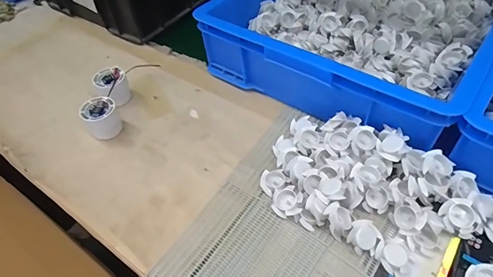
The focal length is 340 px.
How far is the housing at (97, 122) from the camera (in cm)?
54.1
